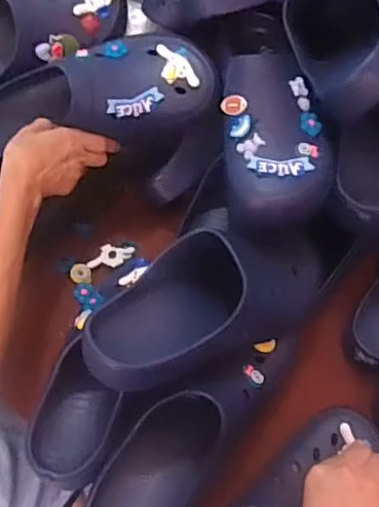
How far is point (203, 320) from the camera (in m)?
0.53
